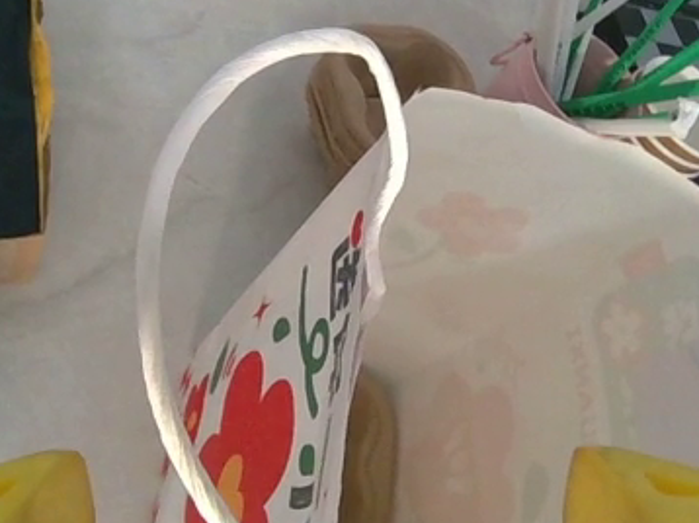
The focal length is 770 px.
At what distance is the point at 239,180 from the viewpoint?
49.2 centimetres

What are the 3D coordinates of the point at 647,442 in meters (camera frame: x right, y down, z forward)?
(0.099, 0.060, 0.264)

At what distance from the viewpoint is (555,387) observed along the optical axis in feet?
1.03

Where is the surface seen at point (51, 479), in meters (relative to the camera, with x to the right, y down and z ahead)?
(-0.032, 0.023, 0.082)

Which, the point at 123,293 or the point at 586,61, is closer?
the point at 123,293

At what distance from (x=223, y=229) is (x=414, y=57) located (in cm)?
16.9

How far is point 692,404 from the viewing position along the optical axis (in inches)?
9.83

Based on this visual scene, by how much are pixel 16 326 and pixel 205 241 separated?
12.0cm

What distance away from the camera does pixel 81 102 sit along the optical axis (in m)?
0.46

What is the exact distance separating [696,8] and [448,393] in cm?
59.8

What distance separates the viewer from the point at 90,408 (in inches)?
15.57

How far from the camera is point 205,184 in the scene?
18.83 inches

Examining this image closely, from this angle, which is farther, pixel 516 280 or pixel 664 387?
pixel 516 280

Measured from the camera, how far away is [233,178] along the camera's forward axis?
1.608 feet

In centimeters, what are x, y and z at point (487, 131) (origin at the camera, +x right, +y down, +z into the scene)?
(4.1, -3.9, 22.8)

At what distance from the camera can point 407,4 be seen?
639mm

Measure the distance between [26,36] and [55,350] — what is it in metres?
0.18

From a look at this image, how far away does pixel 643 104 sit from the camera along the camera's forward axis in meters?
0.50

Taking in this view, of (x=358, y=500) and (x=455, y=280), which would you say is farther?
(x=358, y=500)

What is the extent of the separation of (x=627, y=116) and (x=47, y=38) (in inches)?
14.99

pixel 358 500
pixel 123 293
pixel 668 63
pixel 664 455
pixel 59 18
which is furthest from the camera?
pixel 668 63

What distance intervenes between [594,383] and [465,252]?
68mm

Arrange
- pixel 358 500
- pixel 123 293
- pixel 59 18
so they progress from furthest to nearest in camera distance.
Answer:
1. pixel 59 18
2. pixel 123 293
3. pixel 358 500
